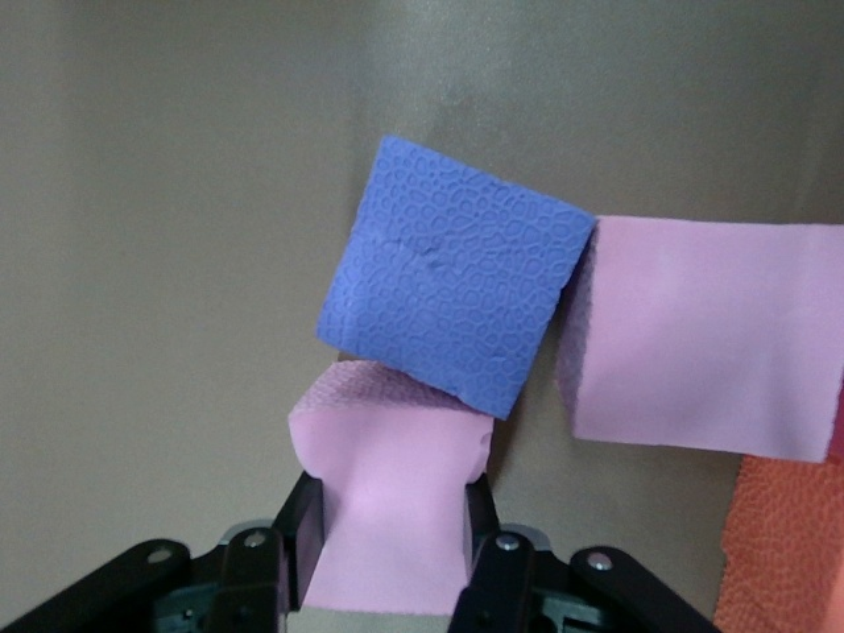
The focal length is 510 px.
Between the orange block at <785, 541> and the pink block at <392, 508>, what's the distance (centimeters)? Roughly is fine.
Approx. 12 centimeters

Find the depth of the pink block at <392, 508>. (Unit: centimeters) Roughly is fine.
Approx. 14 centimeters

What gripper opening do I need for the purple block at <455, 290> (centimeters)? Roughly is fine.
Approx. 6 centimeters

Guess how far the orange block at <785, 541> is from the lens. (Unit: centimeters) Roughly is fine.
Approx. 15 centimeters

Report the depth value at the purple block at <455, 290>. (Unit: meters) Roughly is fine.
Approx. 0.14 meters

